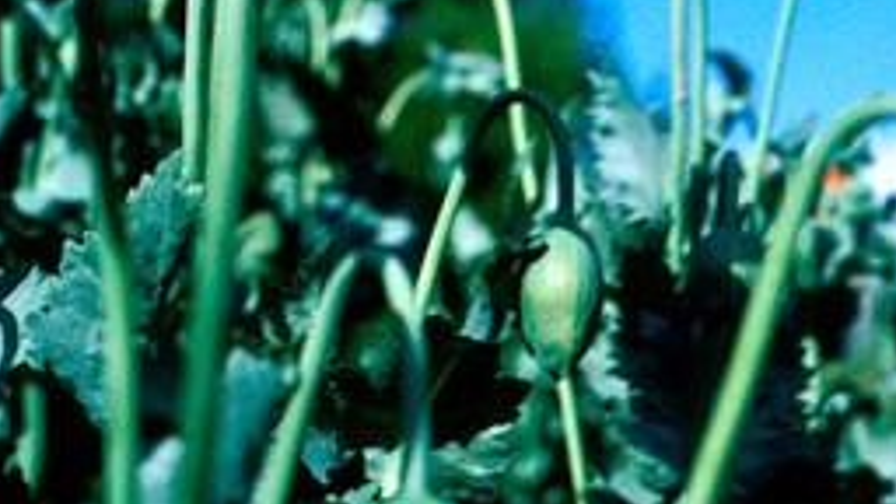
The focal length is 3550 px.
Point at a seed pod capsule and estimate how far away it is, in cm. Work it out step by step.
Position in the image: (561, 299)
Opposite edges: (554, 376), (568, 229)
Size in pixels = sqrt((568 - 554)**2 + (376 - 229)**2) = 148 px
True size ~ 2.9 cm
Distance from the camera = focal length * true size / size in pixels = 3550 * 2.9 / 148 = 69.6 cm
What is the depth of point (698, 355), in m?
0.810
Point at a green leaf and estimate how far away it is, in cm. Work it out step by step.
Position in the image: (82, 285)
Opposite edges: (54, 372), (180, 162)
Size in pixels = sqrt((180 - 54)**2 + (372 - 162)**2) = 245 px
True size ~ 5.1 cm
Distance from the camera = focal length * true size / size in pixels = 3550 * 5.1 / 245 = 73.9 cm
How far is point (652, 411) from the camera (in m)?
0.808
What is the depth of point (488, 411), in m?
0.786
